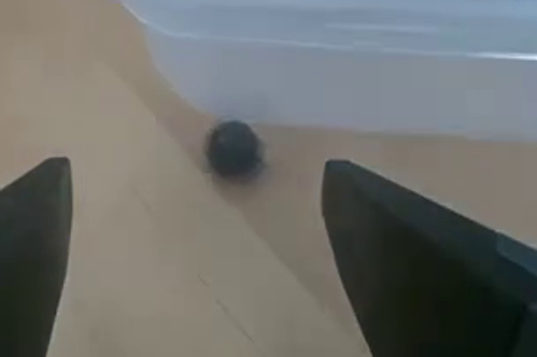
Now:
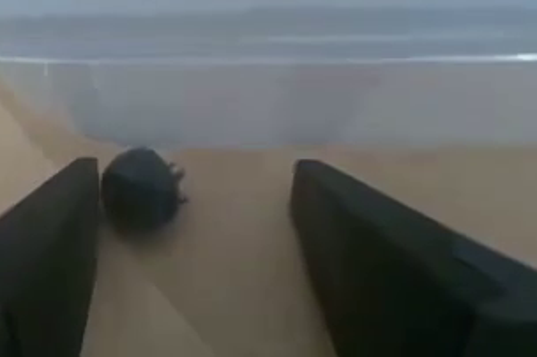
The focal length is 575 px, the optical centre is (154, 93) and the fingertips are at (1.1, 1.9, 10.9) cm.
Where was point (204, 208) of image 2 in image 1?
[278, 173]
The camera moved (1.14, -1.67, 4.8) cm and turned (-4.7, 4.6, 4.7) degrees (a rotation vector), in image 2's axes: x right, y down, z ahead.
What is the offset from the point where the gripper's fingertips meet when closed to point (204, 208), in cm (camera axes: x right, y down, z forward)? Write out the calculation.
In image 1: (278, 173)
Lens distortion: small
Without the rotation = (278, 173) rotated by (4.7, -4.6, -4.7) degrees = (234, 116)
Disparity in y = 116 − 208 = -92 px
Pixels from centre = 116 − 93 = 23 px
Depth = (focal length × move down − pixels from centre × move ahead) / disparity = (575 × (-1.67) − 23 × 4.8) / (-92) = (-960.25 − 110.4) / (-92) = -1070.65 / (-92) = 11.6 cm
Right of the camera = (x − centre x) × depth / focal length = (204 − 154) × 11.6 / 575 = 1.0 cm
Down from the camera = (y − centre y) × depth / focal length = (208 − 93) × 11.6 / 575 = 2.3 cm
From the fingertips = (right, down, depth) − fingertips = (1.0, 2.3, 11.6) − (1.1, 1.9, 10.9) = (-0.1, 0.4, 0.7) cm
If I closed now, would that point be between the fingertips? yes
